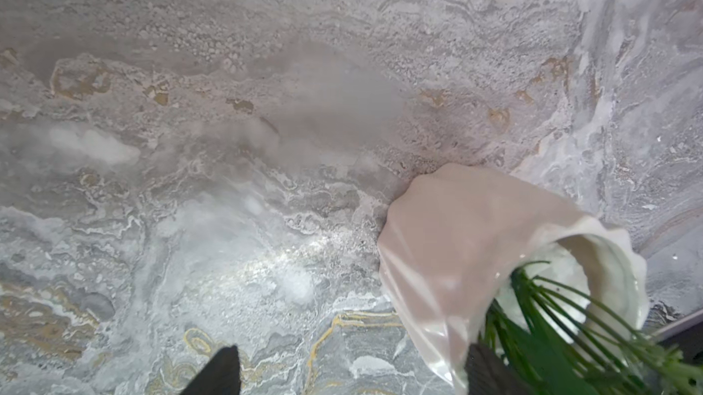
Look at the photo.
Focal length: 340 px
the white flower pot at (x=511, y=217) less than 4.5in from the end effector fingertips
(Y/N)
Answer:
Y
